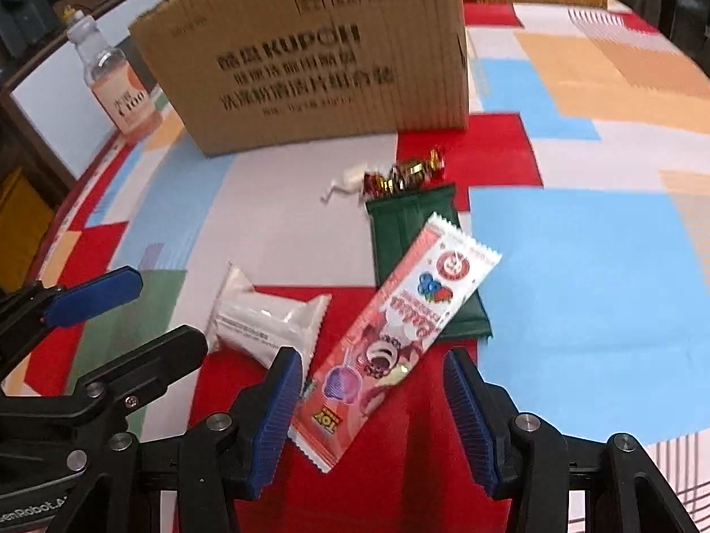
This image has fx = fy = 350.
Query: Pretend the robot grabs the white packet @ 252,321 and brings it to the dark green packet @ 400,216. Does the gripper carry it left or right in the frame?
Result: Right.
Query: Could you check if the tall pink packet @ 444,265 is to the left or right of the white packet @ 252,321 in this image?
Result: Right.
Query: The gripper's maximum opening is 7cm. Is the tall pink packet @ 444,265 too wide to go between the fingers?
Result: No.
